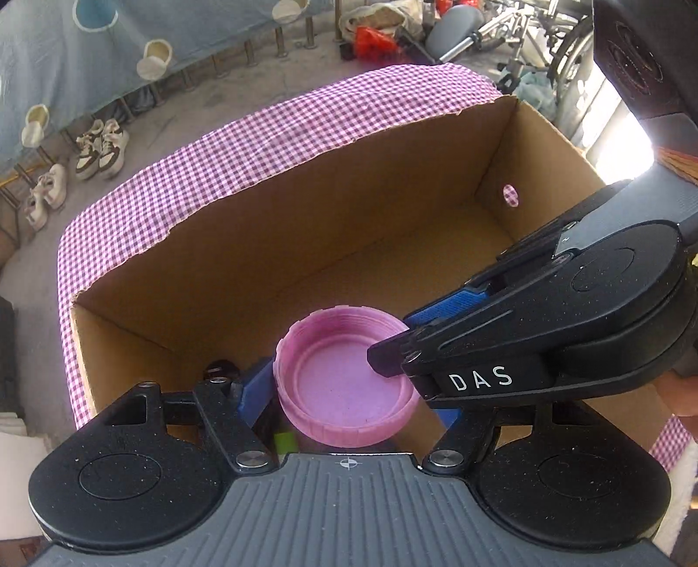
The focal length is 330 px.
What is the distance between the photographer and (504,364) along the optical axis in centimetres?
7.2

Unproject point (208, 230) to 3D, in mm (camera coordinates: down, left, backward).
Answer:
(-29, 71, -151)

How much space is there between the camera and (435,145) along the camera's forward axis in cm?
18.7

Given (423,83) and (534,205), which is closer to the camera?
(534,205)

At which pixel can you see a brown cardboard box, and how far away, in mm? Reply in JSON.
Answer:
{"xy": [305, 217], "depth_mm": 183}

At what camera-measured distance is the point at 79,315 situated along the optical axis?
0.11 meters

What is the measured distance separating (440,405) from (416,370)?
1.4cm

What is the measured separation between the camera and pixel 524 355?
67mm

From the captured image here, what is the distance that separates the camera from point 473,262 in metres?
0.24

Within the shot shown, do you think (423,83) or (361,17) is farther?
(361,17)

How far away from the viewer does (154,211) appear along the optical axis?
264 millimetres

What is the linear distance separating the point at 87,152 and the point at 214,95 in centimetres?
54.6

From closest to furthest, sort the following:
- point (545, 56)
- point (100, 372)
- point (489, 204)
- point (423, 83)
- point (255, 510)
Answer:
point (255, 510), point (100, 372), point (489, 204), point (423, 83), point (545, 56)

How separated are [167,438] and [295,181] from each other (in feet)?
0.43

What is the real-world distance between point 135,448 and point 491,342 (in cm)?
8.7

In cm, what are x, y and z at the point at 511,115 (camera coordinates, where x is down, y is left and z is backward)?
(-12.3, -11.3, -18.8)

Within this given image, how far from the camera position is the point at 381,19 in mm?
978

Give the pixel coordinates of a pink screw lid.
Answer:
(344, 383)

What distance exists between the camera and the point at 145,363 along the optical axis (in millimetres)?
155
